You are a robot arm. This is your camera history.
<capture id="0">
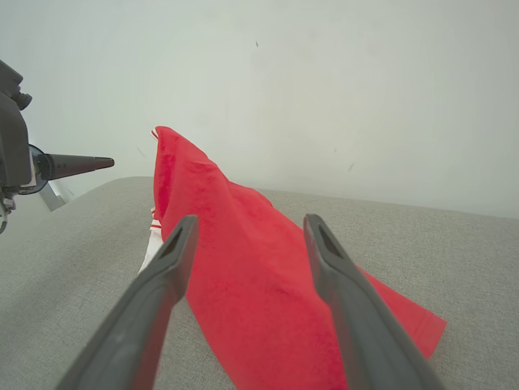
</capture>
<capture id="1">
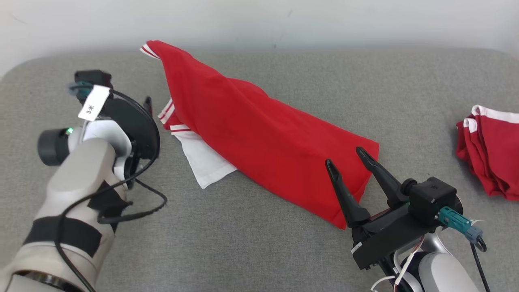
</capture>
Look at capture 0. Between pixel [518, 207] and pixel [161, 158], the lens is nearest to pixel [161, 158].
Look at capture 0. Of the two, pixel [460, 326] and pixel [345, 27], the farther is pixel [345, 27].
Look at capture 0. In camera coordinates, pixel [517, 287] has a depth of 25.0cm.
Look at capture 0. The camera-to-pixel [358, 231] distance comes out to 34.8cm.
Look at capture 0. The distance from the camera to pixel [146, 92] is 63.5cm.
